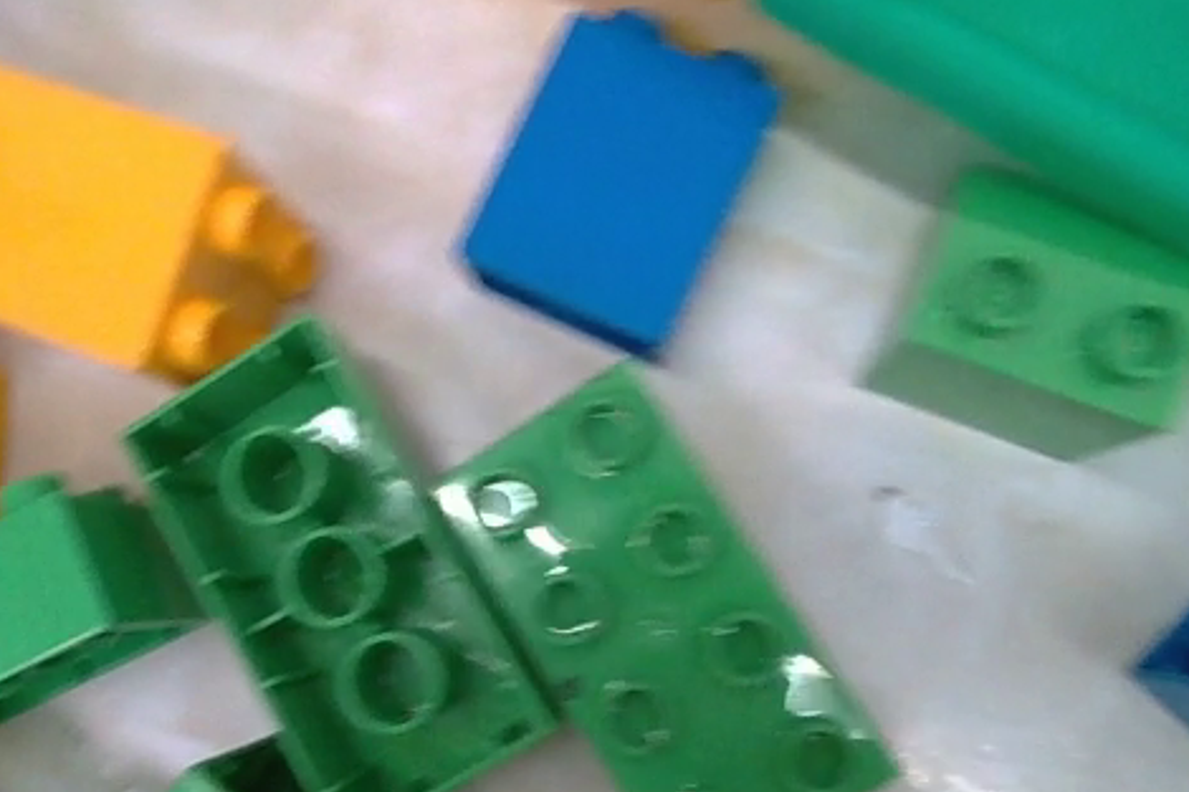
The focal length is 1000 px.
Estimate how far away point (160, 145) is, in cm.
12.7
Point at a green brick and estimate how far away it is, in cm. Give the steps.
Pixel: (1058, 335)
Endpoints: (922, 273), (1187, 397)
Size in pixels = √((1187 − 922)² + (397 − 273)²) = 293 px
Actual size ≈ 3.3 cm
Depth = focal length × actual size / size in pixels = 1000 × 3.3 / 293 = 11.3 cm
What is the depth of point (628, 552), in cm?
12.7
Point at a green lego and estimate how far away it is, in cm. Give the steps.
Pixel: (732, 740)
Endpoints: (560, 699), (762, 564)
Size in pixels = √((762 − 560)² + (699 − 564)²) = 243 px
Actual size ≈ 3.1 cm
Depth = focal length × actual size / size in pixels = 1000 × 3.1 / 243 = 12.8 cm
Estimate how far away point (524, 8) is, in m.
0.154
